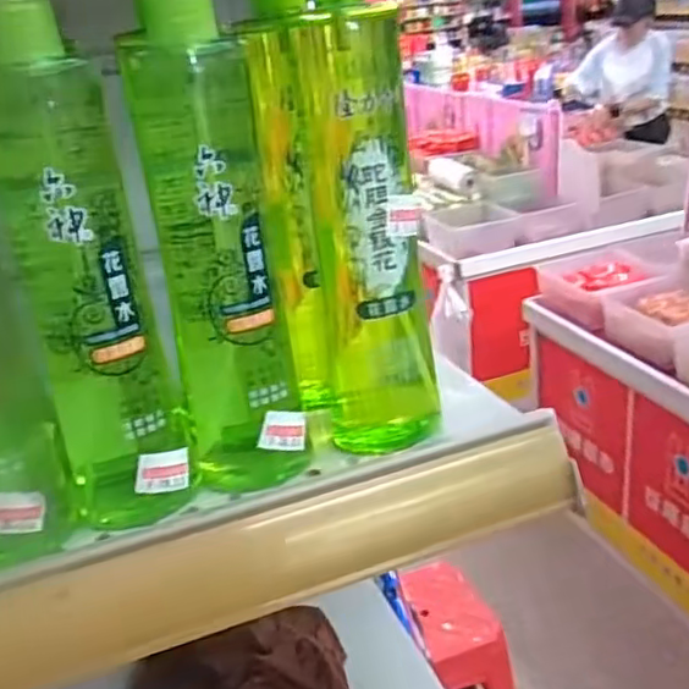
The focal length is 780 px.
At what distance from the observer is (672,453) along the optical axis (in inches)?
81.85

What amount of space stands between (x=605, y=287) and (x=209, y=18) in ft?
6.96

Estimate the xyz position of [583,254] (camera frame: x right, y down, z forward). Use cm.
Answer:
(80.4, -30.1, 259.2)

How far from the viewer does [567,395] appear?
8.203 feet

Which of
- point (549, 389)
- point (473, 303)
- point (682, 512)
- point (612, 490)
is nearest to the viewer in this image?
point (682, 512)

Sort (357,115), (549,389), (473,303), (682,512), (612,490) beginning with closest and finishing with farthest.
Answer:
(357,115) < (682,512) < (612,490) < (549,389) < (473,303)

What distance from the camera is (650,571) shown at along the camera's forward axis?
2.27 metres

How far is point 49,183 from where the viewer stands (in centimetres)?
25.4

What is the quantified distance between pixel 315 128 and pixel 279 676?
403mm

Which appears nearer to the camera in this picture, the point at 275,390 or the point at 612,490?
the point at 275,390

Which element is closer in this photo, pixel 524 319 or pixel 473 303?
pixel 524 319

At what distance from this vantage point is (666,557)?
2.22 meters

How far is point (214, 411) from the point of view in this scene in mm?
330

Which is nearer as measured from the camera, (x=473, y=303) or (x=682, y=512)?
(x=682, y=512)

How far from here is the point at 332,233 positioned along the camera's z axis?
0.30 metres

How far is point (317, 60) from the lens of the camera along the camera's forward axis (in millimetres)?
282

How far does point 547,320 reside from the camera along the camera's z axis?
8.100ft

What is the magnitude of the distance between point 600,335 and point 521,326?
444mm

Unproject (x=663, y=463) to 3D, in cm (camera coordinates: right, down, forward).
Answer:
(89.1, 33.2, 213.5)

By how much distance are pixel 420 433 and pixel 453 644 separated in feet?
4.94

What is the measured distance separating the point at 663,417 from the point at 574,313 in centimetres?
43.6

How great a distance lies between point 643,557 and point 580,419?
0.46 meters

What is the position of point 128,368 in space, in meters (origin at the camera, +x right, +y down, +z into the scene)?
(-0.078, 0.009, 0.281)
